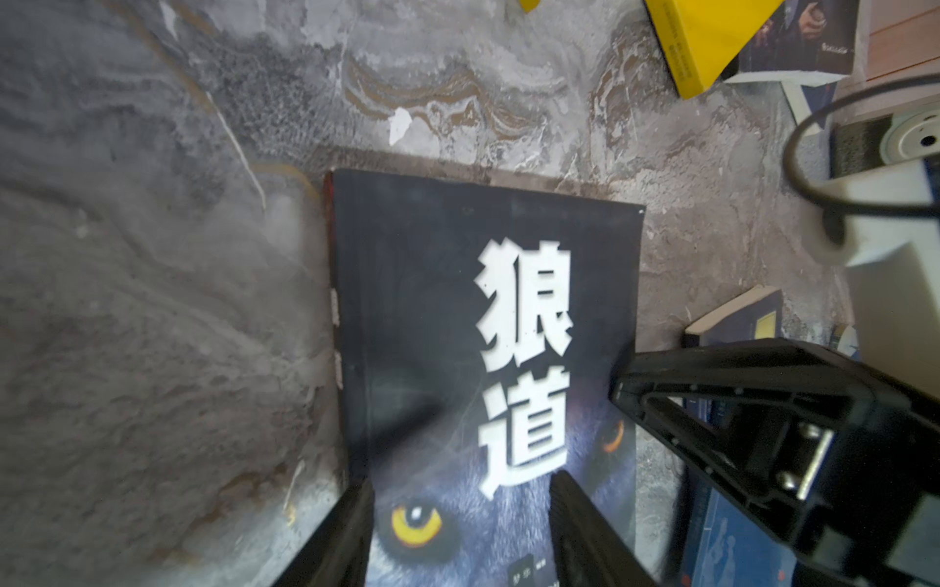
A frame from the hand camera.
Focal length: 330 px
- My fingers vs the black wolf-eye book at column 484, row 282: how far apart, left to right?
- 0.3 inches right
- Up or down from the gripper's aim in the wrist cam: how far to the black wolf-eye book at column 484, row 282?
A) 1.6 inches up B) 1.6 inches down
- A) 1.6 inches up
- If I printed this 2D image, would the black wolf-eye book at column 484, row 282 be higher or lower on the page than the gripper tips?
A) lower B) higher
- B) higher
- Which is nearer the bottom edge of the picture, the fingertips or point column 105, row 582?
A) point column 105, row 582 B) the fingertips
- A) point column 105, row 582
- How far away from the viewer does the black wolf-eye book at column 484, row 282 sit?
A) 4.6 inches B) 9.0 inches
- A) 4.6 inches
